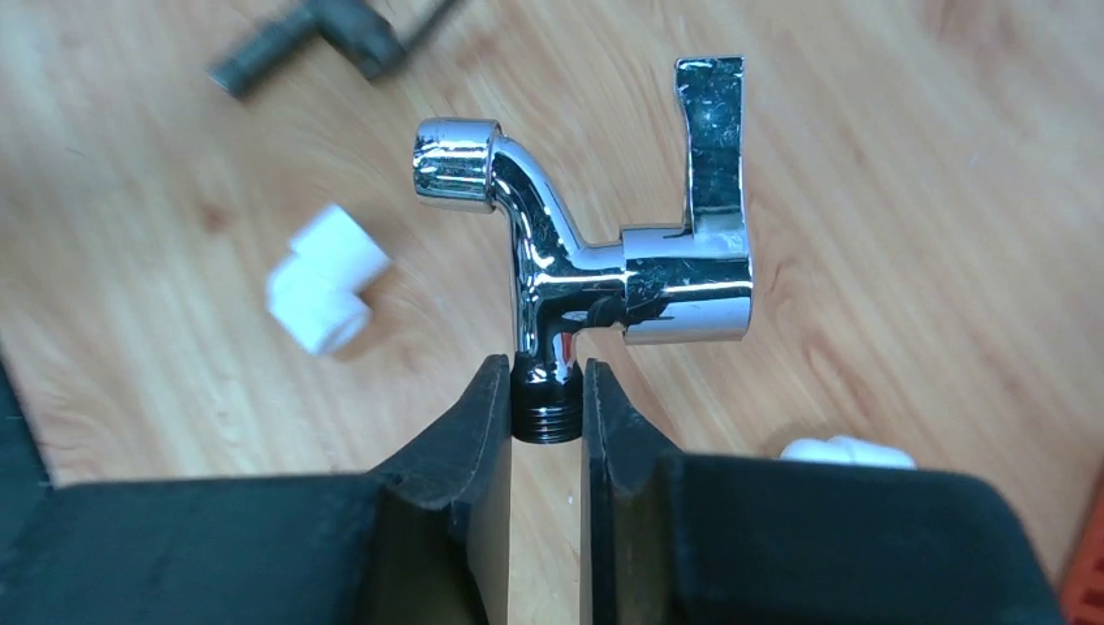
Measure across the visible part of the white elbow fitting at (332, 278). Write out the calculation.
Real span ≈ 5.5 cm
Edges: (283, 325), (373, 239)
Span in the image = √((373 - 283)² + (325 - 239)²) = 124 px
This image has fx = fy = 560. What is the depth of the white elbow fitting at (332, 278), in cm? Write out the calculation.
Distance from the camera = focal length × real span / span in the image = 560 × 5.5 / 124 = 24.8 cm
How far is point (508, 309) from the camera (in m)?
0.286
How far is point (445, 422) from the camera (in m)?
0.098
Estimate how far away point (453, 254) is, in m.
0.290
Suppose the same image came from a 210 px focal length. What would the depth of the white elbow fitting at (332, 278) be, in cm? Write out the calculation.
Distance from the camera = focal length × real span / span in the image = 210 × 5.5 / 124 = 9.3 cm
